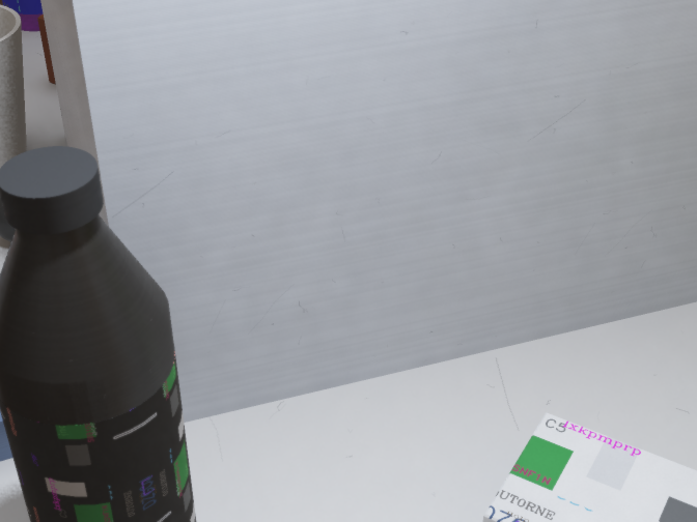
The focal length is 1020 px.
The spot at 201,210 is how far from the camera?
[A] 1244 mm
[B] 420 mm
[C] 723 mm
Answer: [B]
How much further from the lens than the spot at 577,464 is the spot at 566,299?
[A] 31 mm
[B] 96 mm
[C] 55 mm
[D] 18 mm
Answer: [B]
Need to know the nearer one: the spot at 287,479 or the bottle at 83,355.
[A] the bottle at 83,355
[B] the spot at 287,479
Answer: [A]
how far away is the spot at 499,251 from the camera in this shot
[A] 491 mm
[B] 322 mm
Answer: [A]
Using depth, how far is the spot at 671,310 from the bottle at 83,355?
[A] 353 mm
[B] 178 mm
Answer: [A]
Can you tell if the spot at 119,373 is more than 140 mm away from the camera?
[A] No
[B] Yes
Answer: [B]
